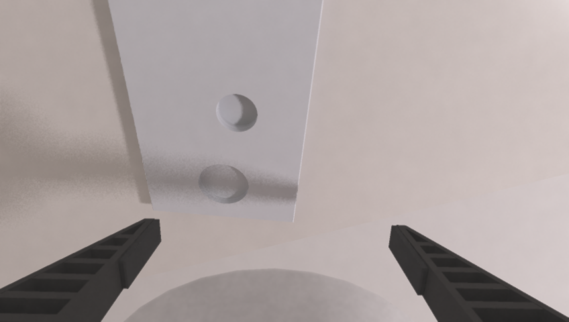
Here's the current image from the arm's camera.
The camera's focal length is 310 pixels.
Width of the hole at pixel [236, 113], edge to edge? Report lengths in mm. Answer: 20
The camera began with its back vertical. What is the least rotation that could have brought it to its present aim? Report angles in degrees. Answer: 55
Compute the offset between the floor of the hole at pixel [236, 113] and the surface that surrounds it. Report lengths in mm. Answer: 7
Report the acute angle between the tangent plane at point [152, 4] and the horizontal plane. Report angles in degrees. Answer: 0
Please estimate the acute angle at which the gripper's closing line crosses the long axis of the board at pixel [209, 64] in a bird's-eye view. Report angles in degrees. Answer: 88
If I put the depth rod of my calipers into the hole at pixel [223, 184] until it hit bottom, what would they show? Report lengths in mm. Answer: 5
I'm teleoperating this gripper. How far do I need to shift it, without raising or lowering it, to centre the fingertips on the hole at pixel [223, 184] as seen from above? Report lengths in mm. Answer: 32
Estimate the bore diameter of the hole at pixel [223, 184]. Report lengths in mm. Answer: 28
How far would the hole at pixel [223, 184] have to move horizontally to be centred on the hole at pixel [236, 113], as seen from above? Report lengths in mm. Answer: 45
